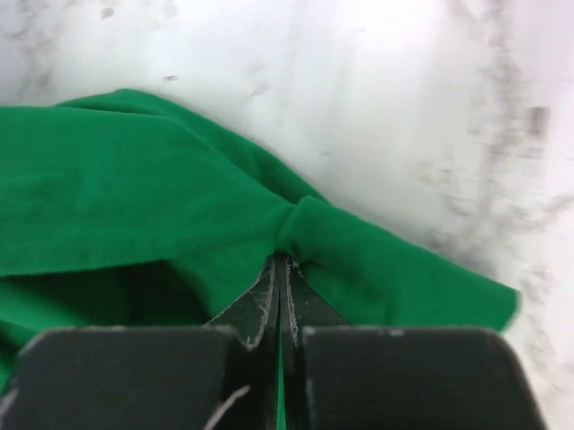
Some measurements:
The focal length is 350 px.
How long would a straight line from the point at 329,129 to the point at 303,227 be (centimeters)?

5.1 cm

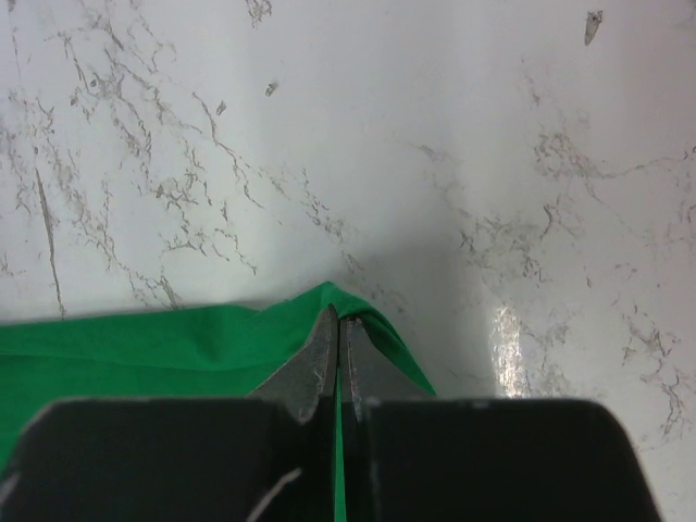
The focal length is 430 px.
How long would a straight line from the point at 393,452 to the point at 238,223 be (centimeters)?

19.7 cm

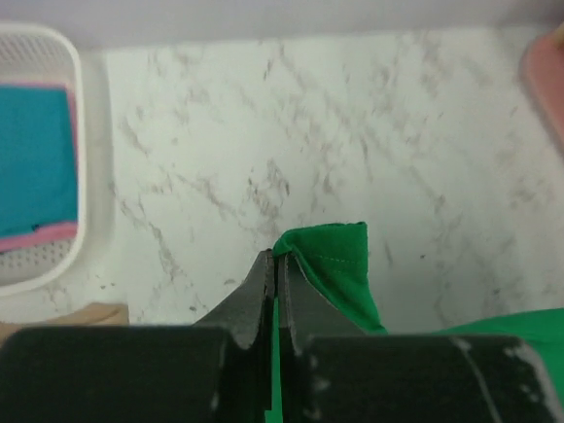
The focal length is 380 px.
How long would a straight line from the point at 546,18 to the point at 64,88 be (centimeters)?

85.7 cm

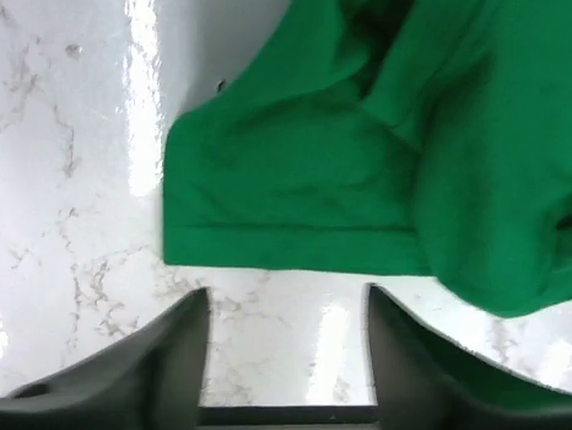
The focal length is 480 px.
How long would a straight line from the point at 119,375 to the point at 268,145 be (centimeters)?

12.9 cm

